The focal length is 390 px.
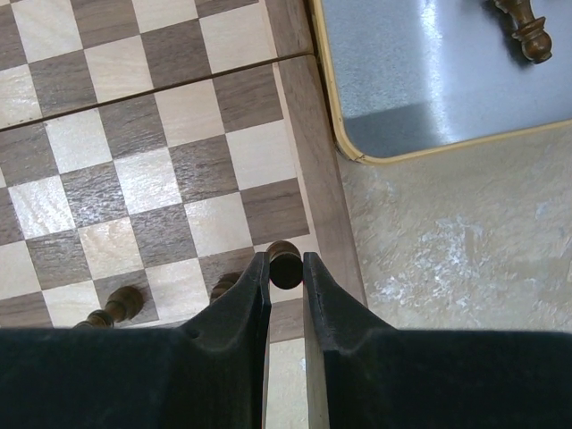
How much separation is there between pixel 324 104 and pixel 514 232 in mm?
133

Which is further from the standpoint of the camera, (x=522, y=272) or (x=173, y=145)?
(x=522, y=272)

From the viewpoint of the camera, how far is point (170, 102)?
198 millimetres

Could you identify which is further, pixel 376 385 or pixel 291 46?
pixel 291 46

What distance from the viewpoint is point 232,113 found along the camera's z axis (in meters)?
0.197

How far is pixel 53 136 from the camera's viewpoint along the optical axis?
0.204m

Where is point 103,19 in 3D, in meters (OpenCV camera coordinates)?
(-0.091, -0.098, 0.195)

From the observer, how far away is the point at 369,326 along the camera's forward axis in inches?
3.10

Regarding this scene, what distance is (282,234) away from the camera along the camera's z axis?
20.4 centimetres

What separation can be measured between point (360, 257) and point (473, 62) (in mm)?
124

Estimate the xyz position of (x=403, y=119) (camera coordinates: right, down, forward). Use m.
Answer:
(0.064, -0.052, 0.213)

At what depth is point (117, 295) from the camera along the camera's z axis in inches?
8.06

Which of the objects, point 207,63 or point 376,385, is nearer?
point 376,385

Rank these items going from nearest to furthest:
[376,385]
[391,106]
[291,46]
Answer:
1. [376,385]
2. [291,46]
3. [391,106]

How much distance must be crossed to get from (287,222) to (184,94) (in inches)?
3.27

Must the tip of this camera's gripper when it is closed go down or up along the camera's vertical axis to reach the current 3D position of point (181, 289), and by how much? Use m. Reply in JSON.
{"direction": "down", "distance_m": 0.023}

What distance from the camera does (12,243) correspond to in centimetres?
21.3

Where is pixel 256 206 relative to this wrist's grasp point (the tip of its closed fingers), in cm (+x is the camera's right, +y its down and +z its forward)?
(-1.6, -2.2, 5.3)

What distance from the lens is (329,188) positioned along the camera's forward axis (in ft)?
0.653

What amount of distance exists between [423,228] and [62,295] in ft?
0.681

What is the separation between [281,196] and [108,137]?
0.095 m

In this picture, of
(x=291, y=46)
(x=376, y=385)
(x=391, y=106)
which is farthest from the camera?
(x=391, y=106)

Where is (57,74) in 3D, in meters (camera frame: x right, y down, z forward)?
(-0.117, -0.072, 0.200)

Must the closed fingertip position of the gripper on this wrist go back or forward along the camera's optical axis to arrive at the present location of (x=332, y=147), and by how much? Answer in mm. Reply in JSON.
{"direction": "forward", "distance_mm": 47}

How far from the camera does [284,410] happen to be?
243mm

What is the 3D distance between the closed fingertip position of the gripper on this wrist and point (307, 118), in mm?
80

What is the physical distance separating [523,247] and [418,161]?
3.13 inches
